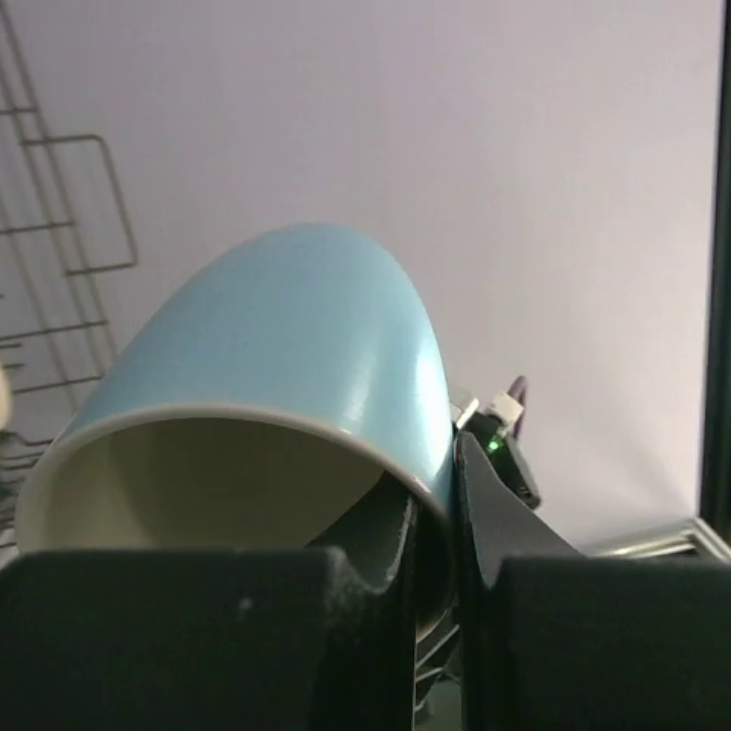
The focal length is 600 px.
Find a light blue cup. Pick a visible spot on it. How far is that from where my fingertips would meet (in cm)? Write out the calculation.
Where the fingertips would meet: pixel (437, 442), depth ≈ 14.9 cm
Light blue cup: pixel (282, 384), depth ≈ 9.5 cm
Forward = object depth − fingertip depth = 9.5 − 14.9 = -5.4 cm
Right of the fingertips ≈ -2.3 cm
Down from the fingertips ≈ -1.6 cm
Distance = √(forward² + right² + down²) = √((-5.4)² + (-2.3)² + (-1.6)²) = 6.1 cm
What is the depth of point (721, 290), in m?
3.225
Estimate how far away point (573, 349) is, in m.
0.835
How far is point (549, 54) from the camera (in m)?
0.696
